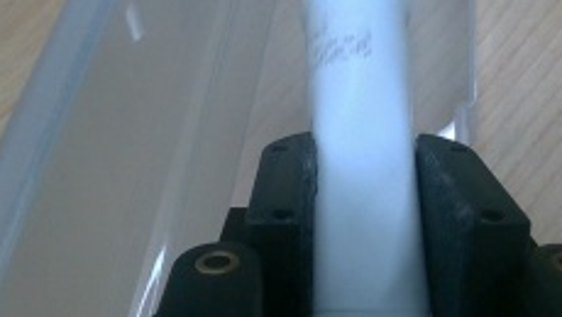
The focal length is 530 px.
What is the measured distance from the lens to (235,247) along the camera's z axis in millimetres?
77

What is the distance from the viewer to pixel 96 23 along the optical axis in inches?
2.81

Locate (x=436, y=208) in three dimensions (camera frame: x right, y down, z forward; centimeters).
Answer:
(2.6, 0.8, 8.6)

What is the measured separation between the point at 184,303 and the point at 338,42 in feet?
0.210

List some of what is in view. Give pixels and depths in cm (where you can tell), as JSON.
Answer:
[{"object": "white tube", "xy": [360, 174], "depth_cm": 9.5}, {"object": "clear case", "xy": [101, 115]}]

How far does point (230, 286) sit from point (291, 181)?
0.078 ft

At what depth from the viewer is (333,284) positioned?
0.290 ft

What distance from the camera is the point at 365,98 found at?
3.94 inches

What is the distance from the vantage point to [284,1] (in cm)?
18.8

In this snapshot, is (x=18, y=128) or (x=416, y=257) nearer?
(x=18, y=128)

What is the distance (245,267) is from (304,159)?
28mm

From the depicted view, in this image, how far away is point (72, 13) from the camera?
0.072 m

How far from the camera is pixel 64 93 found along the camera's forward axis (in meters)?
0.066

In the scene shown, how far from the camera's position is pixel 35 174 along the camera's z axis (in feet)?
0.203

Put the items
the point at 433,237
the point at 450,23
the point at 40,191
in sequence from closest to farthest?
1. the point at 40,191
2. the point at 433,237
3. the point at 450,23

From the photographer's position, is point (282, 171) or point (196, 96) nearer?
point (282, 171)

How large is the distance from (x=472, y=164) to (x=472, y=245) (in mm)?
20

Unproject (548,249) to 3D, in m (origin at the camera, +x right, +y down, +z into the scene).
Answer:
(0.038, 0.013, 0.072)
